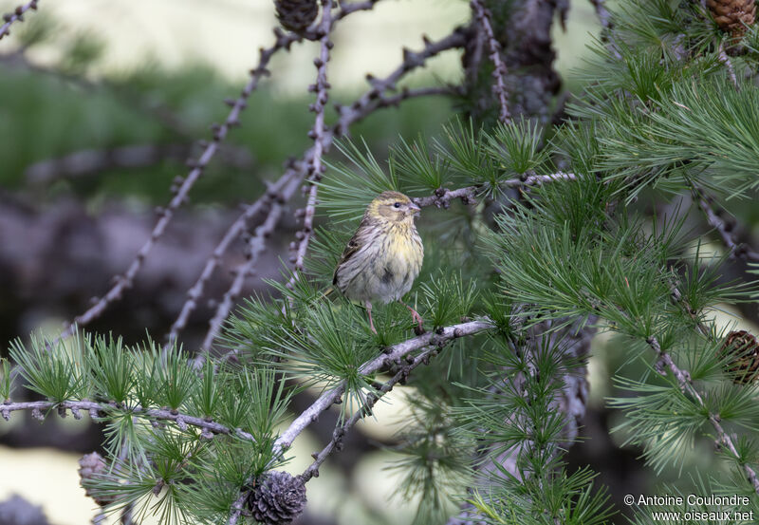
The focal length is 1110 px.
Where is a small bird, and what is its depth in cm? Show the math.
Position in the image: (382, 254)
Endpoints: (369, 327), (398, 193)
Size in the image = √((398 - 369)² + (327 - 193)²) = 137 px
Physical size ≈ 10.4 cm
Distance = focal length · physical size / size in the image = 1110 · 10.4 / 137 = 84.3 cm
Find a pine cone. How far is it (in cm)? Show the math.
Position in the image: (91, 474)
Endpoints: (87, 454), (101, 506)
Size in the image = √((101 - 87)² + (506 - 454)²) = 54 px
Physical size ≈ 3.4 cm
Distance = focal length · physical size / size in the image = 1110 · 3.4 / 54 = 69.9 cm
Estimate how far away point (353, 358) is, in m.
0.657
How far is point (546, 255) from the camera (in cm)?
65.2
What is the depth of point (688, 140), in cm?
62.6
